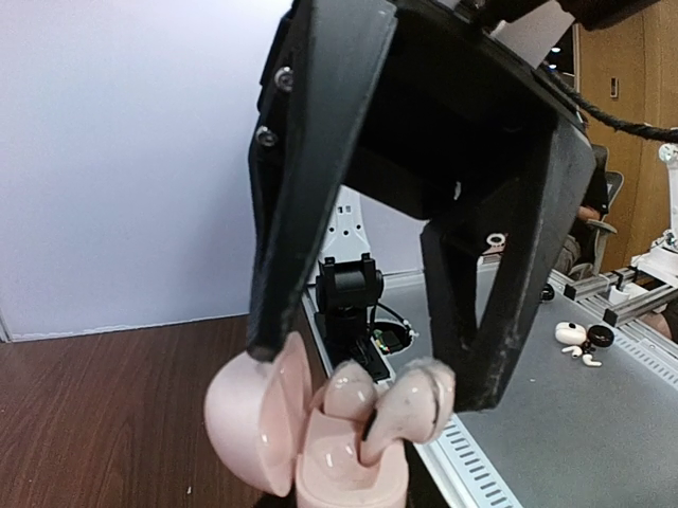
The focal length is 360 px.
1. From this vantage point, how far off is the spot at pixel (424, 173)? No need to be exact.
About 118 mm
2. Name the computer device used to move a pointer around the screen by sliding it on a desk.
A mouse
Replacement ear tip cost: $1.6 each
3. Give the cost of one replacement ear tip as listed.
$1.6 each
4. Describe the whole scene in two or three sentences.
A black two-fingered gripper is over an open pink earbud case in the foreground, with a dark brown wooden surface on the left. To the right is a grey tabletop with metal rails, some small white and black items and other robotic equipment. A plain pale wall stands behind, and part of a seated person and a wooden wall can be seen at the far right.
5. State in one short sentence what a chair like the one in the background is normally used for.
It is normally used for sitting on.
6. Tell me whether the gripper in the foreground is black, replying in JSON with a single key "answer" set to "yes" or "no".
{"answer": "yes"}
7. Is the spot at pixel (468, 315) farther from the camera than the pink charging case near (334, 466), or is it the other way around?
The spot at pixel (468, 315)
